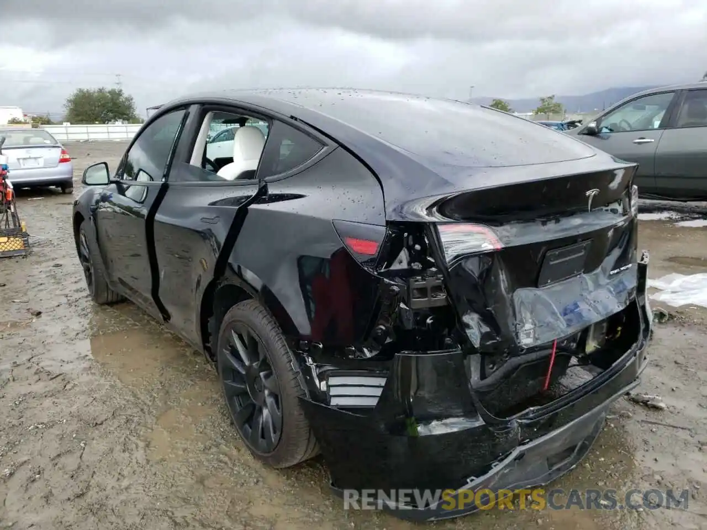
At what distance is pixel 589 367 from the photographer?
7.49ft

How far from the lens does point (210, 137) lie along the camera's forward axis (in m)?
3.12

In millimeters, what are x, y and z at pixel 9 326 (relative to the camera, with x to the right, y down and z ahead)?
(-2641, 468, 4277)

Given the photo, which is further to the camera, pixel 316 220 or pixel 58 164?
pixel 58 164

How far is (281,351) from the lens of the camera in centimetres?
216

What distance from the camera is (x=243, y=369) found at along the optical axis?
8.18 ft

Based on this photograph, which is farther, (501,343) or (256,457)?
(256,457)

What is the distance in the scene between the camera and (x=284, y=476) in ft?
8.00

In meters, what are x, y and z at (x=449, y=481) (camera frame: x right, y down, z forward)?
(0.32, 0.71, 1.83)

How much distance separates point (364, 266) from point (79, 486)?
1644 millimetres

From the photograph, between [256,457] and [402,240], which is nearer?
[402,240]

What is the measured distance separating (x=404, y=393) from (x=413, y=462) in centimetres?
24

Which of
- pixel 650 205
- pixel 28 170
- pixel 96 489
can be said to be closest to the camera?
pixel 96 489

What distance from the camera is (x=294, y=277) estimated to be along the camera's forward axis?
207 cm

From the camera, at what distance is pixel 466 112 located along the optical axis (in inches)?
111

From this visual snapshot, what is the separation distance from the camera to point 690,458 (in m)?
2.46

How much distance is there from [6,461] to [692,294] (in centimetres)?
473

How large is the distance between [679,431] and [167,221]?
2.74 m

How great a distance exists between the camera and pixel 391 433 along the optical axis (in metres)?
1.83

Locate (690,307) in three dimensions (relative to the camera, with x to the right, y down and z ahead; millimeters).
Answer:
(2501, 318, 4145)

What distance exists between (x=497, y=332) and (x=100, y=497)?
5.87ft

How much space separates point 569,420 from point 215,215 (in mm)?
1697

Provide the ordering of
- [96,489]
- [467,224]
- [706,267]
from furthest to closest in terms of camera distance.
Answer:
[706,267]
[96,489]
[467,224]
